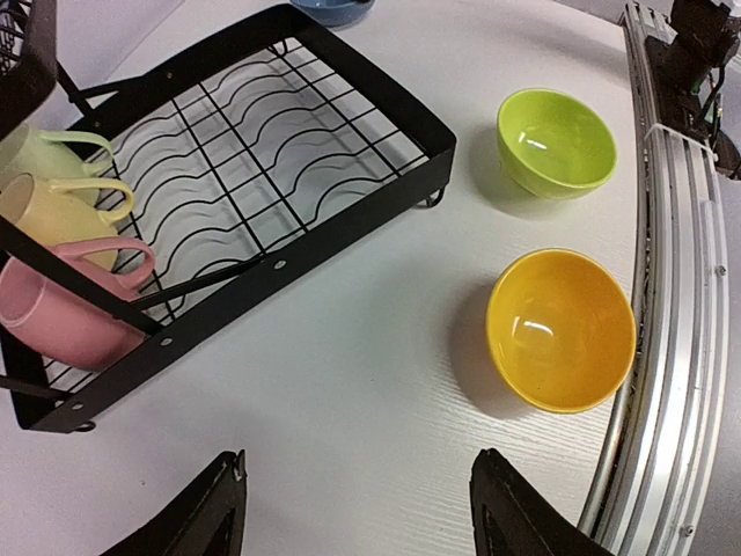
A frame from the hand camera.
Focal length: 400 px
Determine the vertical component, in the gripper camera image, of the dish rack @ (269, 147)'s offset from the gripper's pointing line. Answer: Up 4.2 cm
What's the straight-line gap from fingertip to the pink mug @ (44, 315)? Answer: 21.5 cm
What translation, sideways and vertical only, points the jaws at the light green mug @ (35, 151)? Answer: Left 28.0 cm, up 7.5 cm
Is the dish rack @ (269, 147) to your left, gripper-wise? Answer: Yes
Up or down, going by the wrist camera, to point the end effector at the yellow mug @ (39, 205)? Answer: Up
How far is the light green mug @ (35, 151) in front of your fingers, counting only the direction they point? Answer: 20.6 cm
